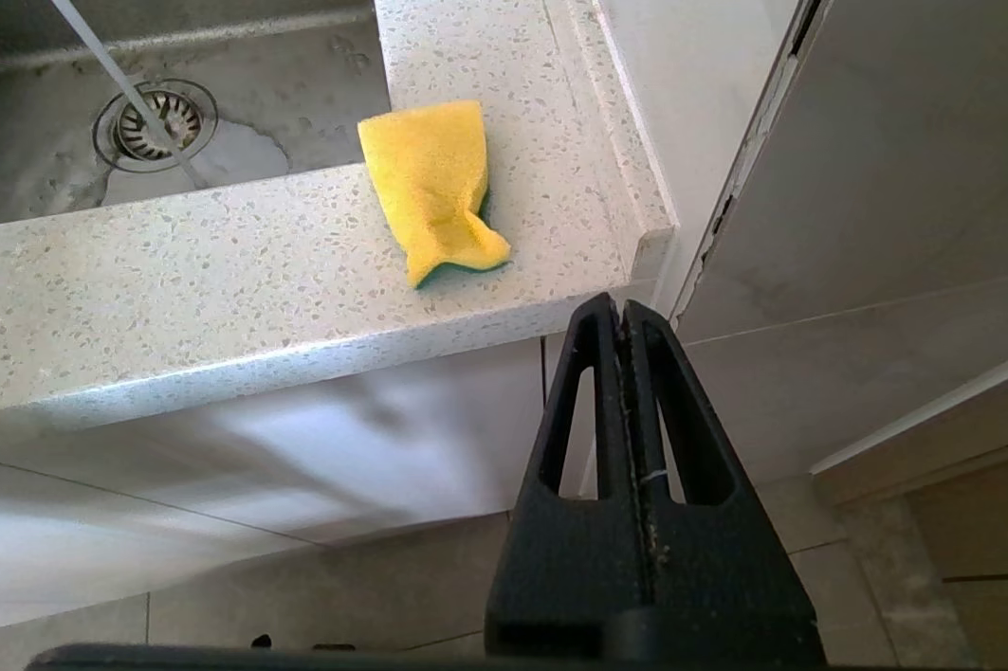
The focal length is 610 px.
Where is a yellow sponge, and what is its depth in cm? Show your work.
Position in the image: (421, 143)
Edges: (381, 205), (487, 178)
Apparent size = √((487 - 381)² + (205 - 178)²) = 109 px
Physical size ≈ 4.9 cm
Distance from the camera = focal length × physical size / apparent size = 610 × 4.9 / 109 = 27.4 cm
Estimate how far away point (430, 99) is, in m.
0.315
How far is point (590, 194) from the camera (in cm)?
28.2
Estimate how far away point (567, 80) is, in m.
0.316
